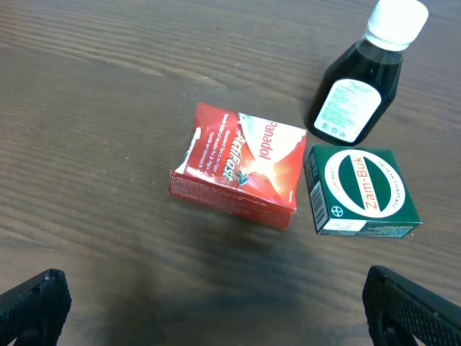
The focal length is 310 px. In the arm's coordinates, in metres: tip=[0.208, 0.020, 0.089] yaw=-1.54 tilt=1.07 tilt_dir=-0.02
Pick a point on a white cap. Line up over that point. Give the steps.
White cap: at (400, 15)
Going straight down, the gripper lands at: (190, 334)
Offset right in the image: about 0.115 m
Offset up in the image: about 0.158 m
Image right, in the arm's axes = (cos(yaw), sin(yaw)) = (cos(-1.54), sin(-1.54)) = (0.031, -1.000)
Image up, in the arm's axes = (-sin(yaw), cos(yaw)) = (1.000, 0.031)
Move = offset right * image right + offset up * image up = 0.115 * (0.031, -1.000) + 0.158 * (1.000, 0.031) = (0.162, -0.110) m
Goal = tip + move = (0.208, 0.020) + (0.162, -0.110) = (0.370, -0.090) m
Length of the move = sqrt(0.162^2 + (-0.110)^2) = 0.196 m
Lined up before moving (within 0.02 m)? 0.196 >= 0.02, so no
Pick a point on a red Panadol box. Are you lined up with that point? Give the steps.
Red Panadol box: at (237, 173)
Going straight down, the gripper lands at: (190, 334)
Offset right in the image: about 0.026 m
Offset up in the image: about 0.091 m
Image right, in the arm's axes = (cos(yaw), sin(yaw)) = (cos(-1.54), sin(-1.54)) = (0.031, -1.000)
Image up, in the arm's axes = (-sin(yaw), cos(yaw)) = (1.000, 0.031)
Move = offset right * image right + offset up * image up = 0.026 * (0.031, -1.000) + 0.091 * (1.000, 0.031) = (0.092, -0.023) m
Goal = tip + move = (0.208, 0.020) + (0.092, -0.023) = (0.300, -0.003) m
Length of the move = sqrt(0.092^2 + (-0.023)^2) = 0.095 m
Lined up (within 0.02 m)? 0.095 >= 0.02, so no
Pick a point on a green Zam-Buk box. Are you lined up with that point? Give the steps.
Green Zam-Buk box: at (361, 198)
Going straight down, the gripper lands at: (190, 334)
Offset right in the image: about 0.112 m
Offset up in the image: about 0.081 m
Image right, in the arm's axes = (cos(yaw), sin(yaw)) = (cos(-1.54), sin(-1.54)) = (0.031, -1.000)
Image up, in the arm's axes = (-sin(yaw), cos(yaw)) = (1.000, 0.031)
Move = offset right * image right + offset up * image up = 0.112 * (0.031, -1.000) + 0.081 * (1.000, 0.031) = (0.084, -0.109) m
Goal = tip + move = (0.208, 0.020) + (0.084, -0.109) = (0.292, -0.089) m
Length of the move = sqrt(0.084^2 + (-0.109)^2) = 0.138 m
Lined up (within 0.02 m)? 0.138 >= 0.02, so no
